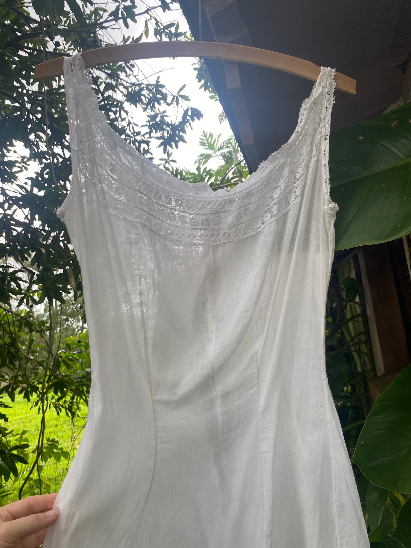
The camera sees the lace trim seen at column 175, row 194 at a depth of 0.64 m.
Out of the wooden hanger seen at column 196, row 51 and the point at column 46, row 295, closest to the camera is the wooden hanger seen at column 196, row 51.
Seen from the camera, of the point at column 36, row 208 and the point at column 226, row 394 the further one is the point at column 36, row 208.
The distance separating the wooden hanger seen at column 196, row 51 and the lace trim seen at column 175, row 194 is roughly 0.19 m.
